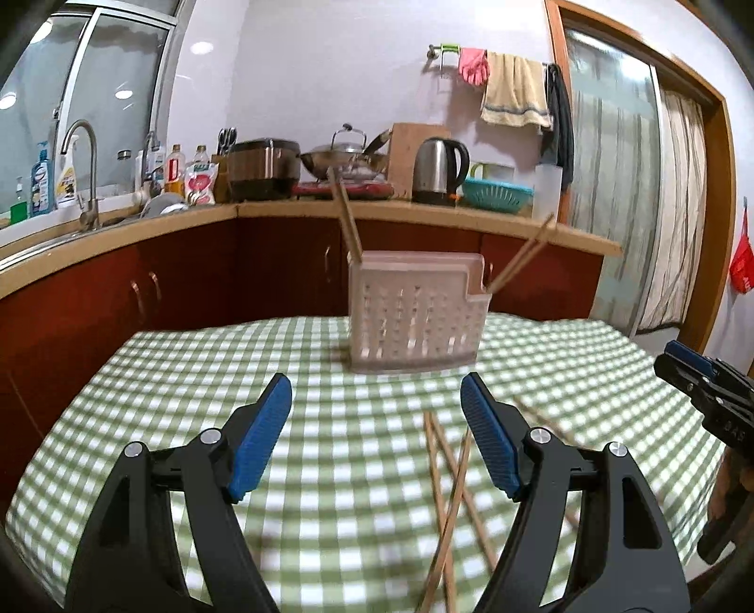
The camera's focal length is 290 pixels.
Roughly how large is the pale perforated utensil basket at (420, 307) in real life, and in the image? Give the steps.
Physical span ~ 15.5 cm
Edge pixels: (420, 252), (420, 370)
Apparent span = 370 - 252 = 118 px
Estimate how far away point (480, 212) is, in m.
0.792
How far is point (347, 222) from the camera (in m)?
0.294
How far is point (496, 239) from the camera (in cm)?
66.9
